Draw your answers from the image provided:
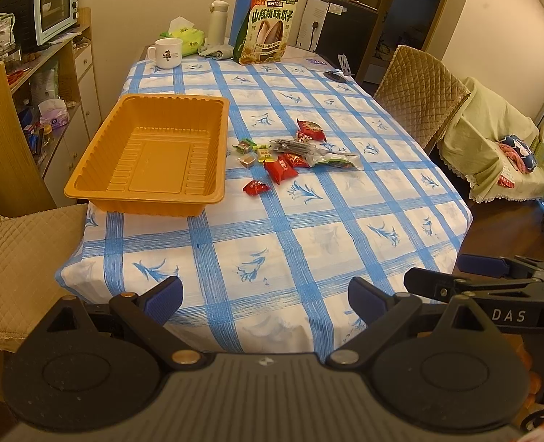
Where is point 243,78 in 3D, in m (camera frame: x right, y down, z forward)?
(-0.080, -0.406, 0.697)

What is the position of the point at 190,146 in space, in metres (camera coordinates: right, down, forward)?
(-0.148, -0.135, 0.465)

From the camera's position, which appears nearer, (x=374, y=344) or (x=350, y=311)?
(x=374, y=344)

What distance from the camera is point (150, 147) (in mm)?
444

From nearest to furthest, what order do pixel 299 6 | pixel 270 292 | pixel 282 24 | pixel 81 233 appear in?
pixel 270 292 < pixel 81 233 < pixel 282 24 < pixel 299 6

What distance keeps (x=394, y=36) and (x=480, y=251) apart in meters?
3.034

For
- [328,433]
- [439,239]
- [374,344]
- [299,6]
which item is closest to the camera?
[328,433]

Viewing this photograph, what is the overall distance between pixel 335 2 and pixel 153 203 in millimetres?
1305

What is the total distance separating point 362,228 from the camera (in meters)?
0.428

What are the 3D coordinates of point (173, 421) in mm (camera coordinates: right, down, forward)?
(-19, 39, 39)

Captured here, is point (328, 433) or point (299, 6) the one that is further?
point (299, 6)

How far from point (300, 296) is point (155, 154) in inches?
13.27

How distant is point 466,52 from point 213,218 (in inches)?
99.29

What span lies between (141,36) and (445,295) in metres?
1.660

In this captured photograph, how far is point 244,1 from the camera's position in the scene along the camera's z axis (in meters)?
0.681

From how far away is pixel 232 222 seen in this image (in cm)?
38.1

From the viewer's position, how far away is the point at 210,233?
36.3cm

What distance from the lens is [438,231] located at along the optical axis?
0.471 metres

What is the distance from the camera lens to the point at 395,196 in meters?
0.502

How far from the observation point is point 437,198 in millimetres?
541

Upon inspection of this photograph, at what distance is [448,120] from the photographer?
94.5 cm

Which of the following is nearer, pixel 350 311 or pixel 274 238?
pixel 350 311

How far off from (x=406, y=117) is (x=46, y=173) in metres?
1.550
